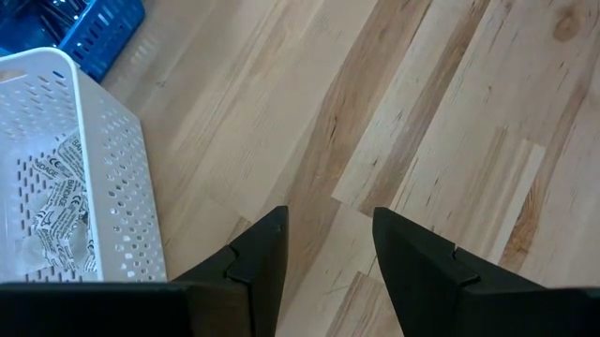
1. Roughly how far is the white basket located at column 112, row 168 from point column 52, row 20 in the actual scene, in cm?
21
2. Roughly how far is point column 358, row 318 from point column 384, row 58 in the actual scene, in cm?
21
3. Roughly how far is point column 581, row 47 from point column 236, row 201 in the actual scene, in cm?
31
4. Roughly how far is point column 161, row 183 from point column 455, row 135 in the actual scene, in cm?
24
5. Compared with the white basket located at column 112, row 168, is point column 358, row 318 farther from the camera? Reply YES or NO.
YES
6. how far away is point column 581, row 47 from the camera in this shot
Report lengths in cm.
25
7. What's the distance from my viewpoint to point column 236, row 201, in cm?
25
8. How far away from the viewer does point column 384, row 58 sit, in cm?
26
